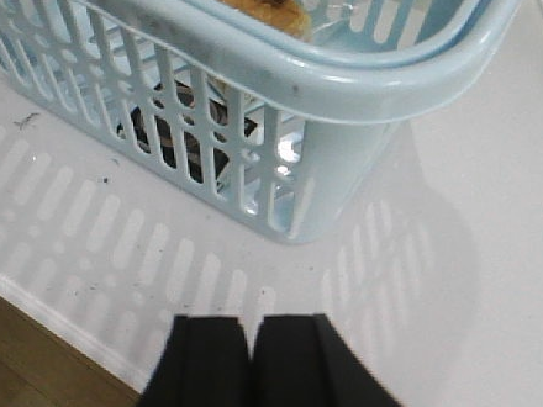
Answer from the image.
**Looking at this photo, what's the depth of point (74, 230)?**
371 mm

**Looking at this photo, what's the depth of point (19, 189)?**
382 mm

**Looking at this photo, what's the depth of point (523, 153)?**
435 mm

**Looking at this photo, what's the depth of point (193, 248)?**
371 mm

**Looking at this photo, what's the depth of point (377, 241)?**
387 mm

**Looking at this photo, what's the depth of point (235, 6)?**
410 mm

